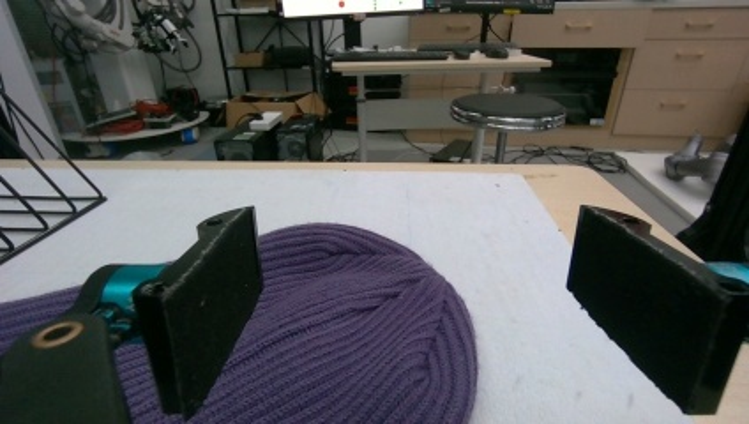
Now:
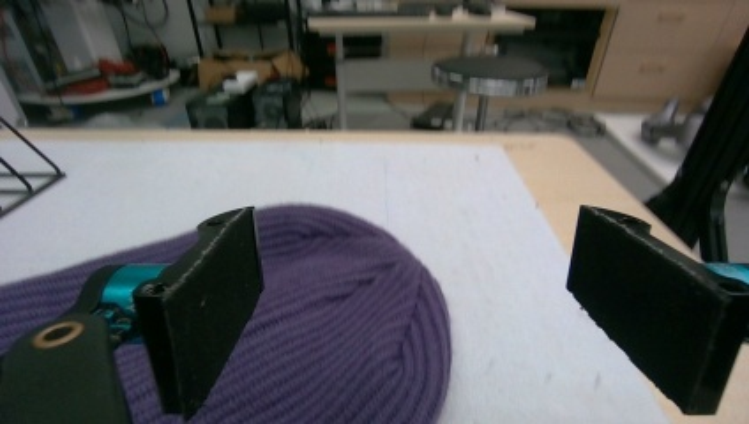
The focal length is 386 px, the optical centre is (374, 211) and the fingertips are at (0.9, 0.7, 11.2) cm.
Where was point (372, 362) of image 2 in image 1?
[399, 371]
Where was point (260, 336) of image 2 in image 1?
[288, 343]
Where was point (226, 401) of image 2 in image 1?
[256, 404]
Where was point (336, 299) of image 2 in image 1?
[362, 311]
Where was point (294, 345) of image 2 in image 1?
[321, 353]
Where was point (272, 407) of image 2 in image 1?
[300, 411]
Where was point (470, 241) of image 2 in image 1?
[493, 262]
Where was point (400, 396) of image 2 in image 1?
[427, 404]
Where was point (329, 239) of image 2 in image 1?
[355, 256]
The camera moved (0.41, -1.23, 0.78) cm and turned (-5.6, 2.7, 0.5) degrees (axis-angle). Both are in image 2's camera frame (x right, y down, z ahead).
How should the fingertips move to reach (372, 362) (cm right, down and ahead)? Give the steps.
Same point in image 1: (399, 371)
Lens distortion: small
Without the rotation = (399, 371) rotated by (5.6, -2.7, -0.5) degrees = (381, 328)
Disparity in y = 328 − 362 = -34 px
Pixels from centre = 328 − 211 = 117 px
Depth = (focal length × move down − pixels from centre × move ahead) / disparity = (386 × (-1.23) − 117 × 0.78) / (-34) = (-474.78 − 91.26) / (-34) = -566.04 / (-34) = 16.6 cm
Right of the camera = (x − centre x) × depth / focal length = (372 − 374) × 16.6 / 386 = -0.1 cm
Down from the camera = (y − centre y) × depth / focal length = (362 − 211) × 16.6 / 386 = 6.5 cm
From the fingertips = (right, down, depth) − fingertips = (-0.1, 6.5, 16.6) − (0.9, 0.7, 11.2) = (-1.0, 5.8, 5.4) cm
Would the fingertips close on that exact spot? no
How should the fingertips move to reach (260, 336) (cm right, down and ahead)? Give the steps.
Same point in image 1: (288, 343)
Lens distortion: small
Without the rotation = (288, 343) rotated by (5.6, -2.7, -0.5) degrees = (272, 304)
Disparity in y = 304 − 336 = -32 px
Pixels from centre = 304 − 211 = 93 px
Depth = (focal length × move down − pixels from centre × move ahead) / disparity = (386 × (-1.23) − 93 × 0.78) / (-32) = (-474.78 − 72.54) / (-32) = -547.32 / (-32) = 17.1 cm
Right of the camera = (x − centre x) × depth / focal length = (260 − 374) × 17.1 / 386 = -5.1 cm
Down from the camera = (y − centre y) × depth / focal length = (336 − 211) × 17.1 / 386 = 5.5 cm
From the fingertips = (right, down, depth) − fingertips = (-5.1, 5.5, 17.1) − (0.9, 0.7, 11.2) = (-6.0, 4.8, 5.9) cm
Would the fingertips close on that exact spot? no
